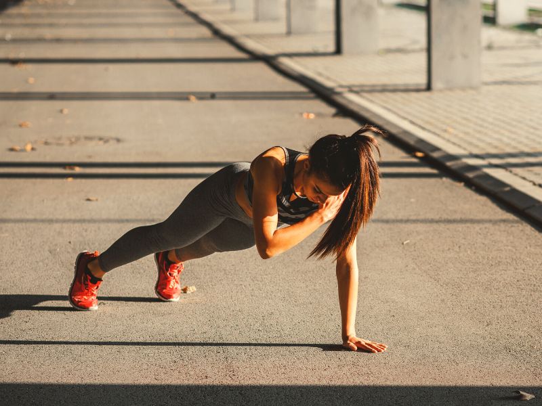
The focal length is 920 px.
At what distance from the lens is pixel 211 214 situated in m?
4.60

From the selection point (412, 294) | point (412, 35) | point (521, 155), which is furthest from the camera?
point (412, 35)

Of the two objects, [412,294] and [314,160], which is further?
[412,294]

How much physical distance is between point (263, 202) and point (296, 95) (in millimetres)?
10047

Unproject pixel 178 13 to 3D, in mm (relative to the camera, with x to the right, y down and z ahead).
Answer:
(-3339, -6861, 33281)

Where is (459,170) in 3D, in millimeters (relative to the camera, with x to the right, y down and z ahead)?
(1738, -303, 8492)

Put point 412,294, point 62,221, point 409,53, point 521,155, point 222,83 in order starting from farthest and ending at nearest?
point 409,53 > point 222,83 > point 521,155 > point 62,221 > point 412,294

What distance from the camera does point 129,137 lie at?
35.3 feet

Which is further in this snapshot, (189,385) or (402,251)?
(402,251)

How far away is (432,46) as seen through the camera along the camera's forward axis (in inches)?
525

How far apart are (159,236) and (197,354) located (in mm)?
665

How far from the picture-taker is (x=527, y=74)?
48.6 ft

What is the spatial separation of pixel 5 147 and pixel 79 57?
9833 mm

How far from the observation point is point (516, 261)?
604 cm

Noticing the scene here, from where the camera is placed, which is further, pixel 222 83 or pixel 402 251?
pixel 222 83

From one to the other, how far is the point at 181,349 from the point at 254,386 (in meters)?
0.59

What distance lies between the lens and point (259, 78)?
15852mm

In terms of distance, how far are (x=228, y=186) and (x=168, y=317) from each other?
990 millimetres

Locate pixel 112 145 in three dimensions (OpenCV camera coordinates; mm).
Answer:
(-1766, -637, 10250)

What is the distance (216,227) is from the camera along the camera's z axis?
190 inches

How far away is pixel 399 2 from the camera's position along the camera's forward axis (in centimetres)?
3425

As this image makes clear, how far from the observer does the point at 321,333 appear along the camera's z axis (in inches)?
189

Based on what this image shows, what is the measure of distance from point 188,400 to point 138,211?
360 cm
